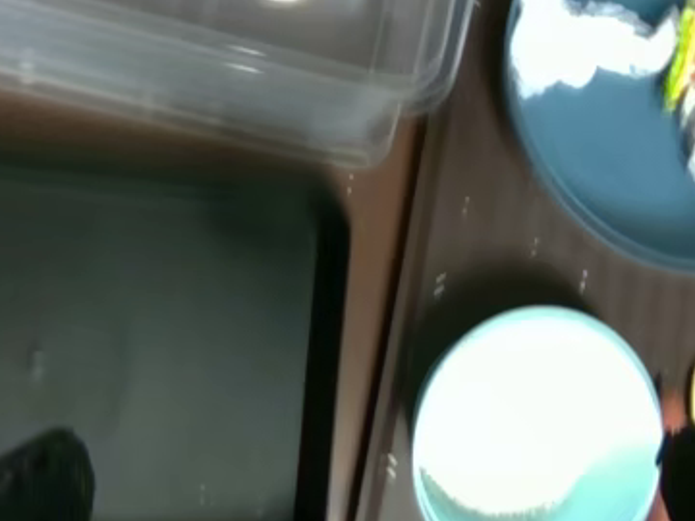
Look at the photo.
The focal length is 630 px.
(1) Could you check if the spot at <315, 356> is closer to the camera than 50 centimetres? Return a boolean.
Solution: True
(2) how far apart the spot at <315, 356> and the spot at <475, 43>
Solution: 18.7 centimetres.
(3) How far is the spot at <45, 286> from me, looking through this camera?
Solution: 29.2 centimetres.
